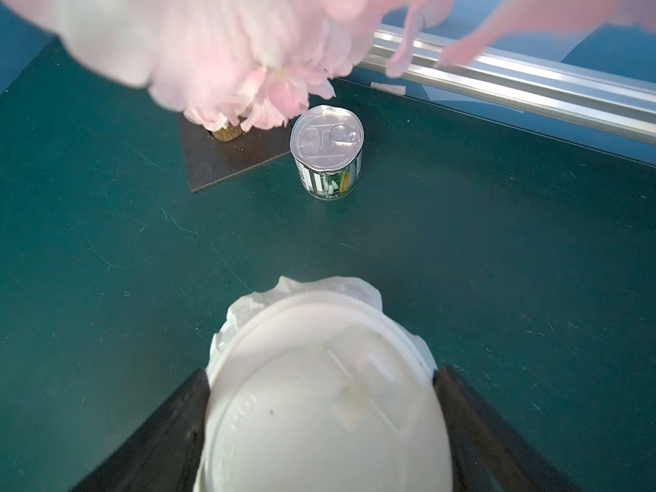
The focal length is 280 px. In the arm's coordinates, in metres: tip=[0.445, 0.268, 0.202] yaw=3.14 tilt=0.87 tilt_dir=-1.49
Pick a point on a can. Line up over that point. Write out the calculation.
Can: pixel (326, 157)
Spot straight below the gripper: (317, 393)
Gap right in the image ≈ -0.004 m
Gap up in the image ≈ 0.190 m
Image right, in the arm's axes = (cos(yaw), sin(yaw)) = (cos(3.14), sin(3.14)) = (-1.000, 0.002)
Image up, in the arm's axes = (-sin(yaw), cos(yaw)) = (-0.002, -1.000)
Move = gap right × image right + gap up × image up = -0.004 × (-1.000, 0.002) + 0.190 × (-0.002, -1.000) = (0.004, -0.190) m
Target = tip + move = (0.445, 0.268) + (0.004, -0.190) = (0.449, 0.078) m
Distance to move = √(0.004² + (-0.190)²) = 0.190 m
Lined up already (within 0.02 m)? 0.190 ≥ 0.02, so no
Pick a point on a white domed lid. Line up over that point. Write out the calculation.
White domed lid: pixel (318, 429)
Spot straight below the gripper: (317, 393)
Gap right in the image ≈ 0.001 m
Gap up in the image ≈ -0.007 m
Image right, in the arm's axes = (cos(yaw), sin(yaw)) = (cos(3.14), sin(3.14)) = (-1.000, 0.002)
Image up, in the arm's axes = (-sin(yaw), cos(yaw)) = (-0.002, -1.000)
Move = gap right × image right + gap up × image up = 0.001 × (-1.000, 0.002) + (-0.007) × (-0.002, -1.000) = (-0.001, 0.007) m
Target = tip + move = (0.445, 0.268) + (-0.001, 0.007) = (0.444, 0.275) m
Distance to move = √((-0.001)² + 0.007²) = 0.007 m
Lined up already (within 0.02 m)? 0.007 < 0.02, so yes
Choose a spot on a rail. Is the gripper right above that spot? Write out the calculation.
Rail: pixel (540, 84)
Spot straight below the gripper: (317, 393)
Gap right in the image ≈ 0.230 m
Gap up in the image ≈ 0.270 m
Image right, in the arm's axes = (cos(yaw), sin(yaw)) = (cos(3.14), sin(3.14)) = (-1.000, 0.002)
Image up, in the arm's axes = (-sin(yaw), cos(yaw)) = (-0.002, -1.000)
Move = gap right × image right + gap up × image up = 0.230 × (-1.000, 0.002) + 0.270 × (-0.002, -1.000) = (-0.231, -0.270) m
Target = tip + move = (0.445, 0.268) + (-0.231, -0.270) = (0.214, -0.002) m
Distance to move = √((-0.231)² + (-0.270)²) = 0.355 m
Lined up (within 0.02 m)? 0.355 ≥ 0.02, so no
